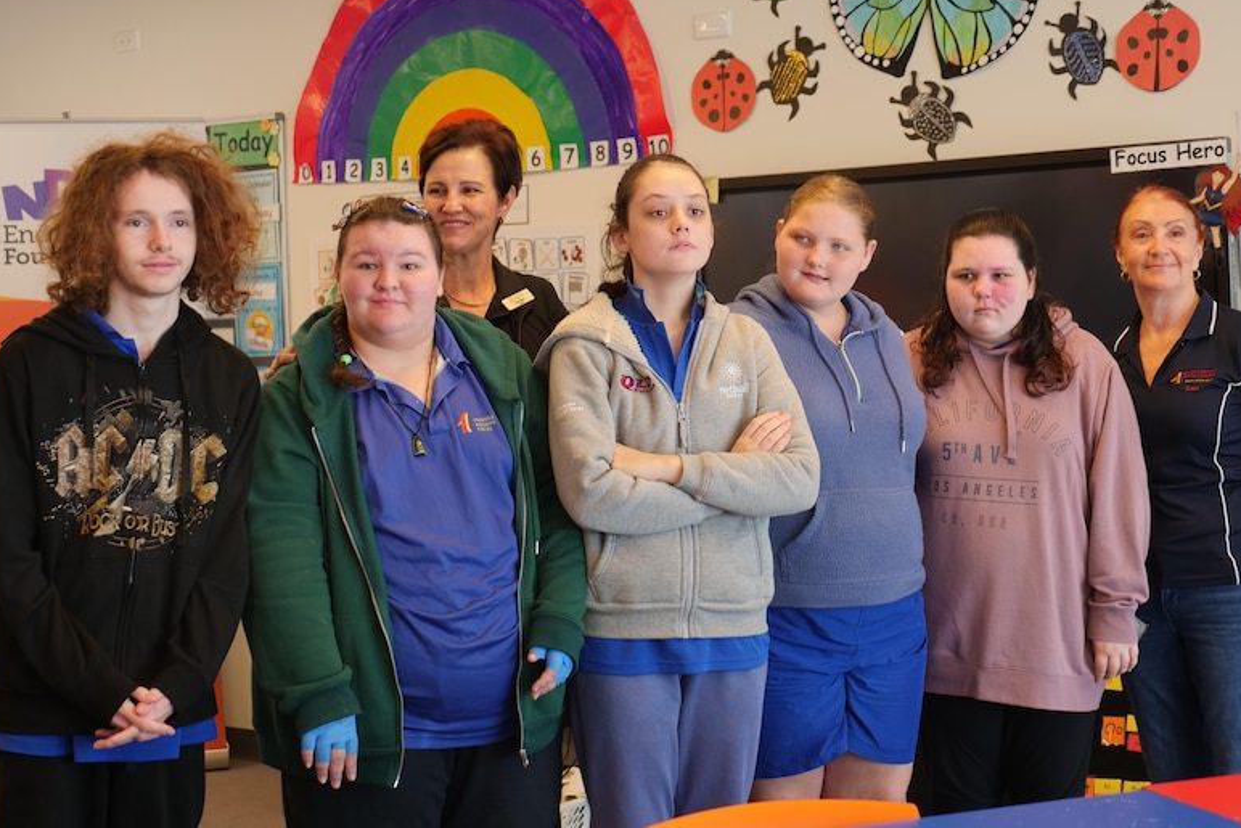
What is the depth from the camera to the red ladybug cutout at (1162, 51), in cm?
319.5
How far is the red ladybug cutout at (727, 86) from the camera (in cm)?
366.6
